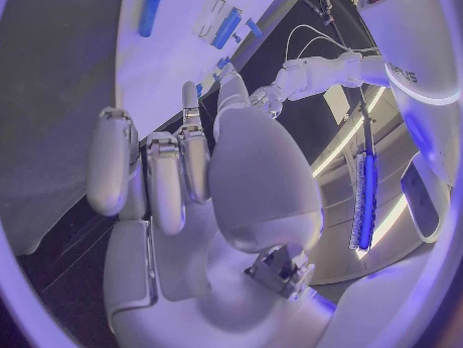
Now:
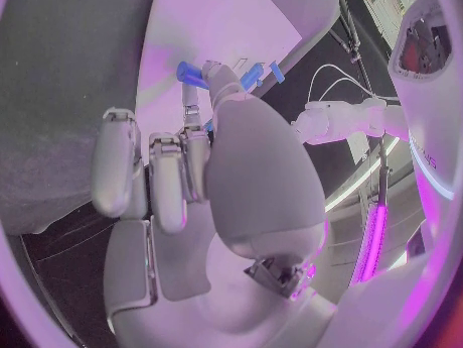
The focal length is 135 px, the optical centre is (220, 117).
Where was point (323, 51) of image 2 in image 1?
[297, 16]
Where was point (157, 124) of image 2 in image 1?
[140, 81]
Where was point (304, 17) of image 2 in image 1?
out of view
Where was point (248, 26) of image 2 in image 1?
out of view
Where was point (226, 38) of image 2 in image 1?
out of view
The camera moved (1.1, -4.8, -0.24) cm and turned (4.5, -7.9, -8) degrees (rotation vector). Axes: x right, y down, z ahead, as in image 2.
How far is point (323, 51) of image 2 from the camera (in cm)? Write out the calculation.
Same point in image 1: (297, 16)
Lens distortion: too large to triangulate
Depth ≈ 59.6 cm
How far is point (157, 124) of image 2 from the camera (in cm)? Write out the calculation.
Same point in image 1: (140, 81)
Lens distortion: too large to triangulate
Depth ≈ 18.4 cm
